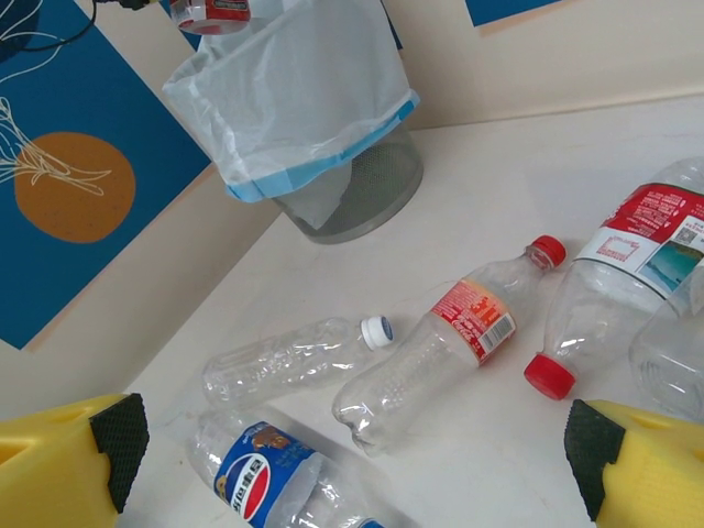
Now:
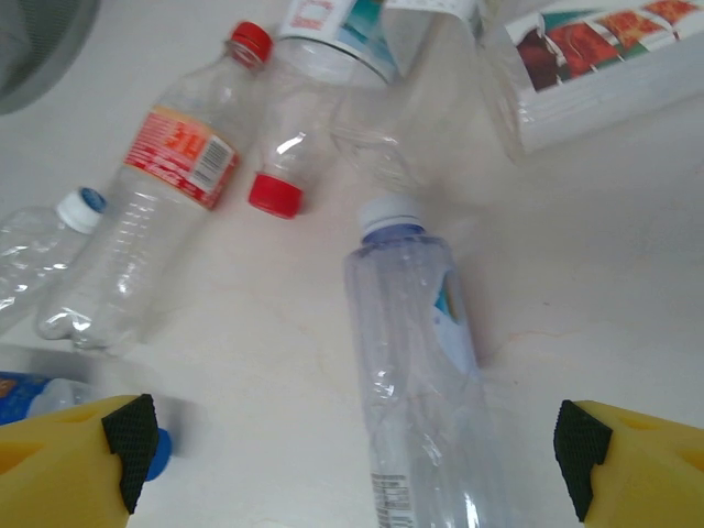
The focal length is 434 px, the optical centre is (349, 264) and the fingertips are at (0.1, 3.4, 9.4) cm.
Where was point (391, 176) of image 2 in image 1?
[671, 396]
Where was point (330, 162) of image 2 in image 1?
[606, 364]
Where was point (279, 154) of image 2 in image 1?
[563, 344]
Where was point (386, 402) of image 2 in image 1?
out of view
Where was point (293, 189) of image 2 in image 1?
[569, 376]
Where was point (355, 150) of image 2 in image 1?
[646, 365]
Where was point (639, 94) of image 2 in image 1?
out of view
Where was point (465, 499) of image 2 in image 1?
out of view
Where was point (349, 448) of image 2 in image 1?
out of view
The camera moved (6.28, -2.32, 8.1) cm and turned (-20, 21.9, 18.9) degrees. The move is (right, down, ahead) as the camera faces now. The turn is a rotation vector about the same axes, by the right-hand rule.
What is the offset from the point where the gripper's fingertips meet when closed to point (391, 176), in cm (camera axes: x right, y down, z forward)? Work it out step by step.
Same point in image 1: (671, 396)
Lens distortion: small
Corrected for the turn = (671, 396) rotated by (20, -21.9, -18.9) degrees = (460, 166)
Disparity in x = 460 - 391 = 69 px
Pixels from centre = 460 - 349 = 111 px
Depth = (focal length * move right - pixels from centre * move ahead) / disparity = (434 * 6.28 - 111 * 8.1) / 69 = (2725.52 - 899.1) / 69 = 1826.42 / 69 = 26.5 cm
Right of the camera = (x - centre x) * depth / focal length = (391 - 349) * 26.5 / 434 = 2.6 cm
Down from the camera = (y - centre y) * depth / focal length = (176 - 264) * 26.5 / 434 = -5.4 cm
From the fingertips = (right, down, depth) - fingertips = (2.6, -5.4, 26.5) - (0.1, 3.4, 9.4) = (2.5, -8.8, 17.1) cm
Between the fingers? no
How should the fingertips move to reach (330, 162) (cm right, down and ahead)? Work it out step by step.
Same point in image 1: (606, 364)
Lens distortion: small
Corrected for the turn = (606, 364) rotated by (20, -21.9, -18.9) degrees = (410, 156)
Disparity in x = 410 - 330 = 80 px
Pixels from centre = 410 - 349 = 61 px
Depth = (focal length * move right - pixels from centre * move ahead) / disparity = (434 * 6.28 - 61 * 8.1) / 80 = (2725.52 - 494.1) / 80 = 2231.42 / 80 = 27.9 cm
Right of the camera = (x - centre x) * depth / focal length = (330 - 349) * 27.9 / 434 = -1.2 cm
Down from the camera = (y - centre y) * depth / focal length = (162 - 264) * 27.9 / 434 = -6.6 cm
From the fingertips = (right, down, depth) - fingertips = (-1.2, -6.6, 27.9) - (0.1, 3.4, 9.4) = (-1.3, -10.0, 18.5) cm
Between the fingers? no
